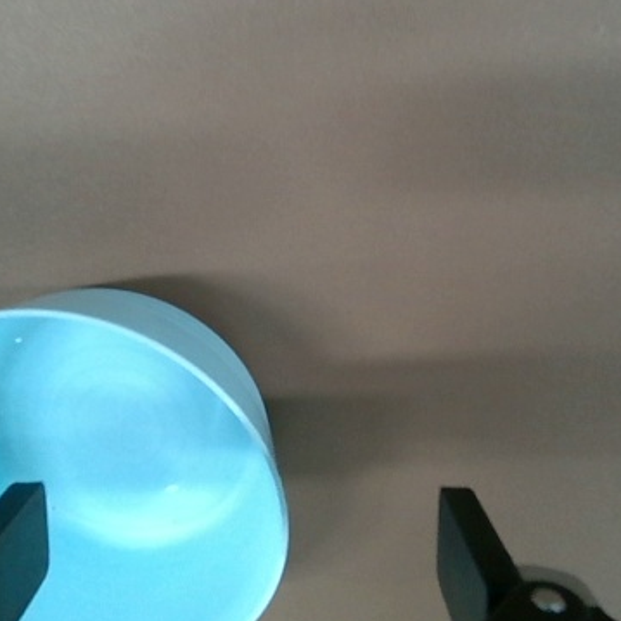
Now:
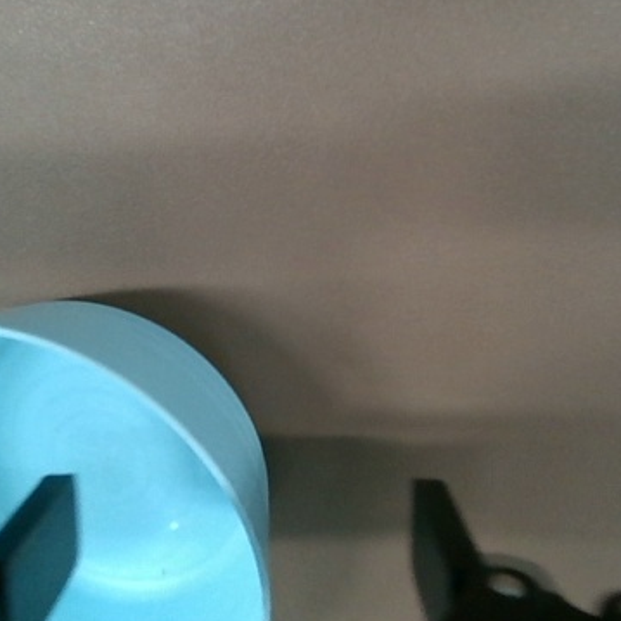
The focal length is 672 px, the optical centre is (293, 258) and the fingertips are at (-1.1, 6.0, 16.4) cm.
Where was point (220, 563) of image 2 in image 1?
[228, 507]
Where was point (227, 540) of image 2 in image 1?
[233, 488]
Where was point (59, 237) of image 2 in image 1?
[80, 223]
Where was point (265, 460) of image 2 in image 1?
[268, 419]
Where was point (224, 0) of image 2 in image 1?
out of view
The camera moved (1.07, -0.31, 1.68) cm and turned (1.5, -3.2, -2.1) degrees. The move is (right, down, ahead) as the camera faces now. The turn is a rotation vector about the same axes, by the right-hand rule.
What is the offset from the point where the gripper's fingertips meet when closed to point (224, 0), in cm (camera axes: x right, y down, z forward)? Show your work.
Same point in image 1: out of view, so can't triangulate
Depth ≈ 15.0 cm
Right of the camera = (x - centre x) · depth / focal length = (224 - 293) · 15.0 / 672 = -1.5 cm
Down from the camera = (y - centre y) · depth / focal length = (0 - 258) · 15.0 / 672 = -5.8 cm
Offset = (right, down, depth) - fingertips = (-1.5, -5.8, 15.0) - (-1.1, 6.0, 16.4) = (-0.4, -11.8, -1.4) cm
Between the fingers? no
